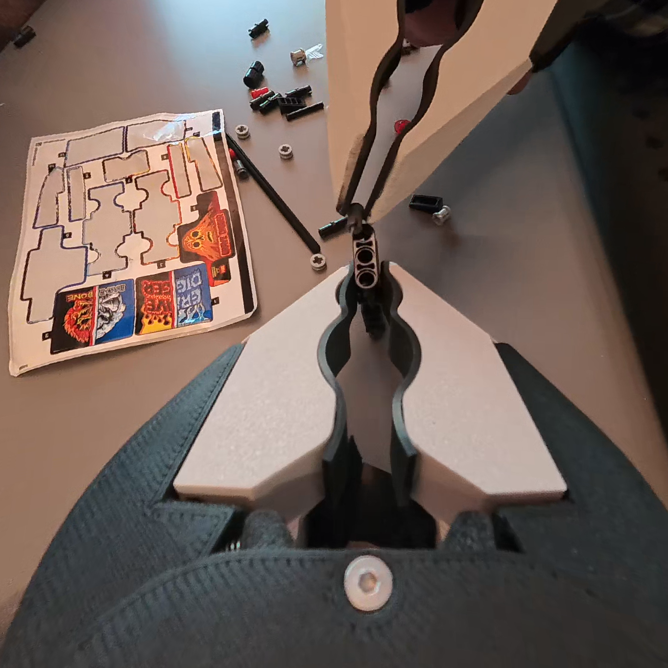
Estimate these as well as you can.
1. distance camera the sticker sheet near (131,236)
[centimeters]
approx. 20.4 cm
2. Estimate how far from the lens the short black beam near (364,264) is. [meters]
approx. 0.126 m
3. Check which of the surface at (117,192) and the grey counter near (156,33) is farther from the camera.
the grey counter near (156,33)
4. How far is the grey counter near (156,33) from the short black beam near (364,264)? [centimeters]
approx. 26.4 cm
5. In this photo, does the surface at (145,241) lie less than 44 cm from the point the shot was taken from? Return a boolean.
true
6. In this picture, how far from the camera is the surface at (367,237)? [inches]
approx. 5.0 in
